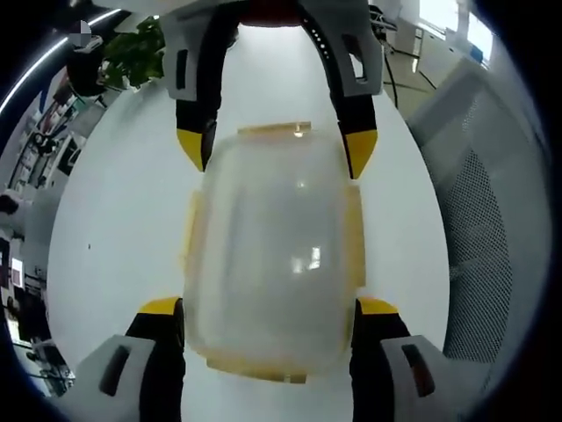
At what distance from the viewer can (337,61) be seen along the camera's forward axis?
6.8cm

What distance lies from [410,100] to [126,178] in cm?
213.9

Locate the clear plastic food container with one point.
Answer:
(268, 255)

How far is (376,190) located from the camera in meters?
0.183

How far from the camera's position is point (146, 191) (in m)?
0.250

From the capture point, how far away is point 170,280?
0.188 metres

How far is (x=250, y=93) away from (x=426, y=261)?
37.0cm

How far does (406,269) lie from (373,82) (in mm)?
166

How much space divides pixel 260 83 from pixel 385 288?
0.388 metres

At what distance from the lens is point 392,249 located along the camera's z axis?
158mm

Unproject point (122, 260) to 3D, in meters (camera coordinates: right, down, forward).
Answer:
(-0.246, 0.076, 0.213)

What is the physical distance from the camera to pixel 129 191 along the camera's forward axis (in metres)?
0.264

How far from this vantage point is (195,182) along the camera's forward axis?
0.232 metres

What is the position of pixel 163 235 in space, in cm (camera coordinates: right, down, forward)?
(-14.9, 2.9, 21.2)

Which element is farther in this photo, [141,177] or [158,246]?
[141,177]

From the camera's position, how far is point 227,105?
0.288 meters

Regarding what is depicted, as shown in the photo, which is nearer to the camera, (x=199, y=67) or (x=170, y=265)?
(x=199, y=67)

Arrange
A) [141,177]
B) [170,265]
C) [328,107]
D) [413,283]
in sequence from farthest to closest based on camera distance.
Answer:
[141,177] → [328,107] → [170,265] → [413,283]

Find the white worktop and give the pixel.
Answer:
(114, 229)
